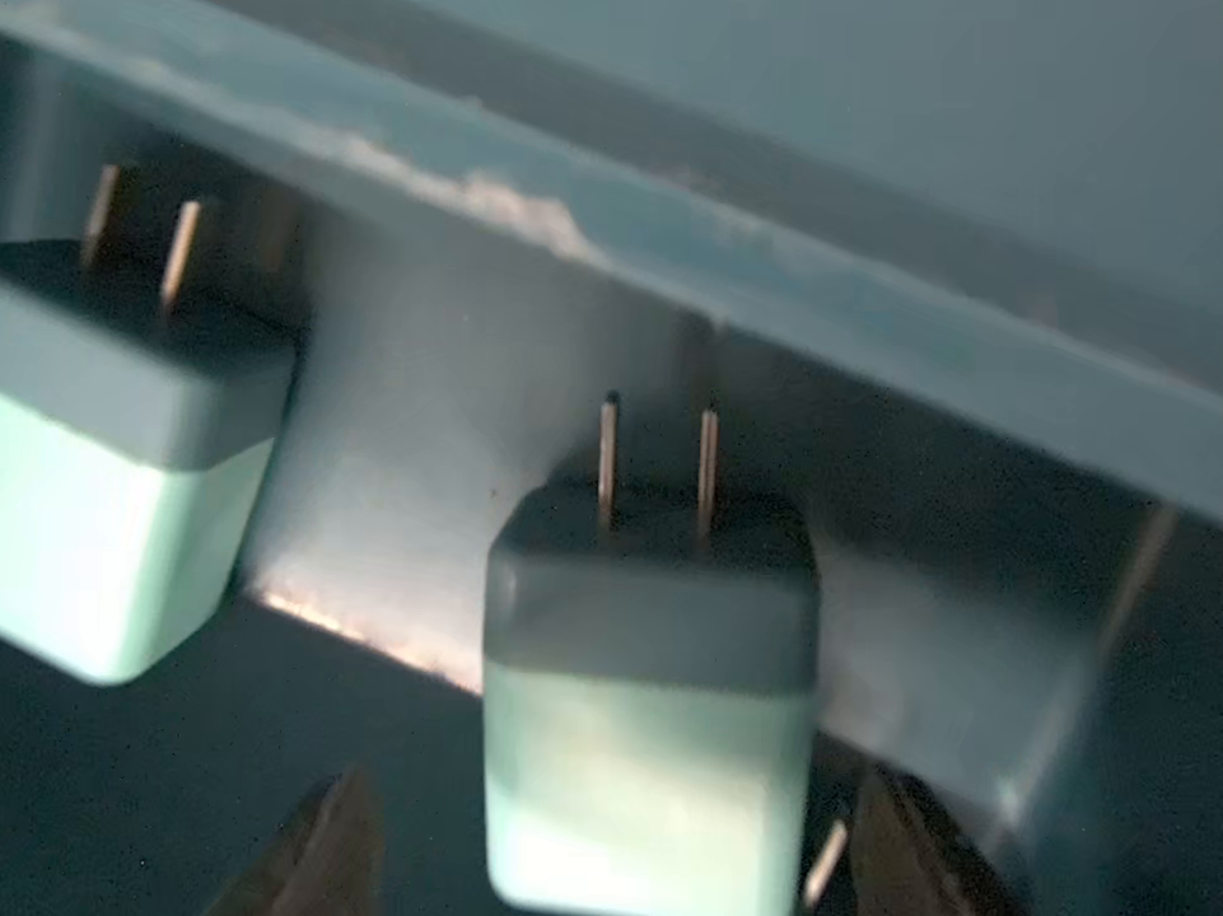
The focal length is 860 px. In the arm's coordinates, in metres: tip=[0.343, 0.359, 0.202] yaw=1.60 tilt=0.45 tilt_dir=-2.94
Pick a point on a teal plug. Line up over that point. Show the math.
Teal plug: at (644, 709)
Spot straight below the gripper: (630, 799)
Gap right in the picture ≈ 0.001 m
Gap up in the picture ≈ 0.010 m
Picture right, in the arm's axes = (cos(yaw), sin(yaw)) = (cos(1.60), sin(1.60)) = (-0.029, 1.000)
Picture up, in the arm's axes = (-sin(yaw), cos(yaw)) = (-1.000, -0.029)
Move = gap right * picture right + gap up * picture up = 0.001 * (-0.029, 1.000) + 0.010 * (-1.000, -0.029) = (-0.010, 0.001) m
New position = tip + move = (0.343, 0.359) + (-0.010, 0.001) = (0.333, 0.360) m
Length of the move = sqrt((-0.010)^2 + 0.001^2) = 0.010 m
Lined up already (within 0.02 m)? 0.010 < 0.02, so yes
